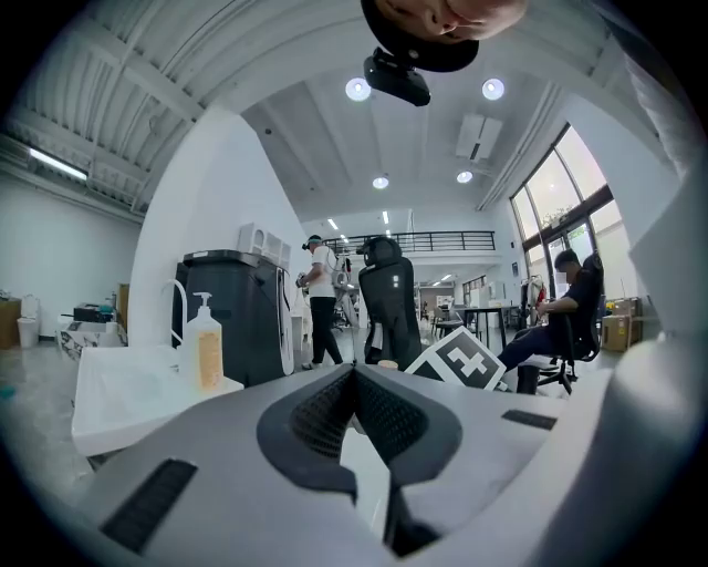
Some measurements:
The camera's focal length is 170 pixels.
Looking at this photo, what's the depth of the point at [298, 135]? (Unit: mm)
Approx. 3723 mm.

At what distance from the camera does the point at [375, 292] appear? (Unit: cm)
Approx. 104.2 cm.

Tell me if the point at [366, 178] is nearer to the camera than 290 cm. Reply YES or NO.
NO.

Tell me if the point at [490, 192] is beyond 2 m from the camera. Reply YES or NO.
YES.

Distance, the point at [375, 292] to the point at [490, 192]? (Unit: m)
Approx. 6.001 m.

